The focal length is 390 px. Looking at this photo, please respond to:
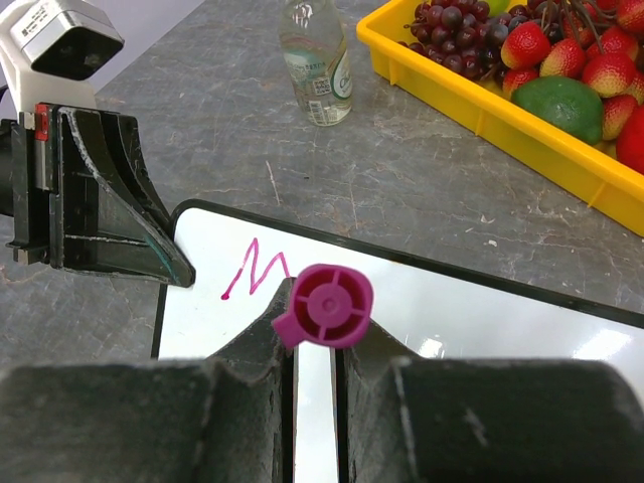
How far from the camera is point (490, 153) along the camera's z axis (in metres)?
0.395

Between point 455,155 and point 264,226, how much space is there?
10.22 inches

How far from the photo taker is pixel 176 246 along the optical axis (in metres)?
0.247

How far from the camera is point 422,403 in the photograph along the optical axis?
35 millimetres

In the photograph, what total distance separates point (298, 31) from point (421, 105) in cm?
16.2

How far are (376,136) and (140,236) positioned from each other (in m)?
0.285

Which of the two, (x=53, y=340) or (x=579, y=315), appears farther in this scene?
(x=53, y=340)

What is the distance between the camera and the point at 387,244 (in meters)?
0.366

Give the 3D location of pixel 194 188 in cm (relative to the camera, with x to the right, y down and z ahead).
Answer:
(-14.4, -6.1, 45.2)

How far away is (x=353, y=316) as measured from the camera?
7.4cm

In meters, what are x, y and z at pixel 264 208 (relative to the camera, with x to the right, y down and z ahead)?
(-0.059, -0.035, 0.417)

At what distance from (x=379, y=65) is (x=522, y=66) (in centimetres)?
15.9

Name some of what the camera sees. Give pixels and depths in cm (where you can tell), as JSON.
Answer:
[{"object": "whiteboard", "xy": [472, 312], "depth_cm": 18.8}, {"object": "glass bottle", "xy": [320, 50]}, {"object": "label", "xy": [321, 74], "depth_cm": 39.5}]

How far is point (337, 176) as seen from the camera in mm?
419

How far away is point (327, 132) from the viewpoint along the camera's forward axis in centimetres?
45.4

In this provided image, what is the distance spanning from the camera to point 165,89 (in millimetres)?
564

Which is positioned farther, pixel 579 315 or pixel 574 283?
pixel 574 283

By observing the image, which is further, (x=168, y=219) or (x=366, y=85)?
(x=366, y=85)
